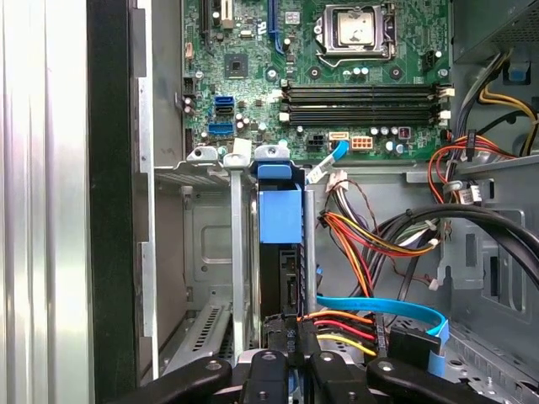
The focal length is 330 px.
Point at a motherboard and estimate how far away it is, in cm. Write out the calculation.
Position in the image: (312, 75)
Endpoints: (184, 80), (449, 80)
Apparent size = 449 - 184 = 265 px
Physical size ≈ 24.6 cm
Depth = focal length * physical size / apparent size = 330 * 24.6 / 265 = 30.6 cm
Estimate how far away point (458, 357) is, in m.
0.236
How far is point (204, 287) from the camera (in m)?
0.320
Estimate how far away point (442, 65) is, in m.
0.310
